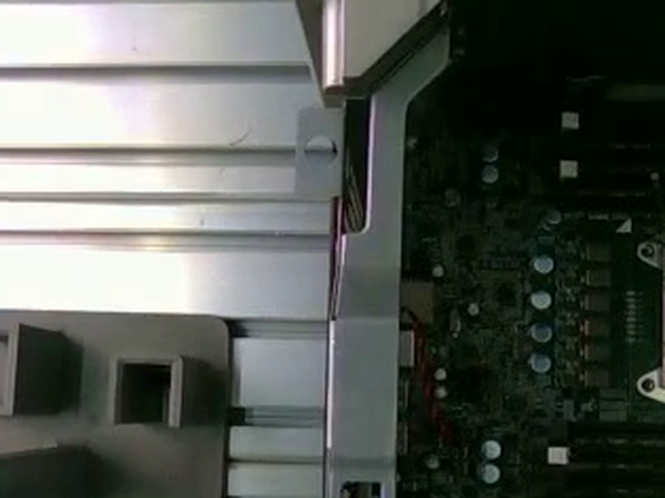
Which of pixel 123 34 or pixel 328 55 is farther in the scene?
pixel 123 34

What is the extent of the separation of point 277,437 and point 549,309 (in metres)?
0.131

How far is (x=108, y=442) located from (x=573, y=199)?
0.228m

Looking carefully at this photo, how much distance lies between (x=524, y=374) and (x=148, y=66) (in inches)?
8.79

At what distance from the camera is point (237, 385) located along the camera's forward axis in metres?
0.372

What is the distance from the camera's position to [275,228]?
38.3cm

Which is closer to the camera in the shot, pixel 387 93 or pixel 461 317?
pixel 387 93

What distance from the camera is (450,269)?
1.157 feet

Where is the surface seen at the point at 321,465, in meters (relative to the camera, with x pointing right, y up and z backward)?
(-0.005, -0.096, -0.363)

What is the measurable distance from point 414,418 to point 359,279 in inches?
5.44

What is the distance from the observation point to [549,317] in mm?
344

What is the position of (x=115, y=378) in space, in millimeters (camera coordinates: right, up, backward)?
(-87, -52, -332)

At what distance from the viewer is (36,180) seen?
15.69 inches

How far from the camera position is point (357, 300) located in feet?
0.687

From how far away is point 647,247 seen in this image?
34.5 centimetres

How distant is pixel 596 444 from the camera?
332mm

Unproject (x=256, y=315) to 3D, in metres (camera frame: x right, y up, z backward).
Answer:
(-0.034, -0.030, -0.377)

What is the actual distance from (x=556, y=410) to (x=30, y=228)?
0.826 ft

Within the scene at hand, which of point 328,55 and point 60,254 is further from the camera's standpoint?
point 60,254

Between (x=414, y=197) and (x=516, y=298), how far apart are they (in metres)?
0.061

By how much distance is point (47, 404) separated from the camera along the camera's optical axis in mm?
359
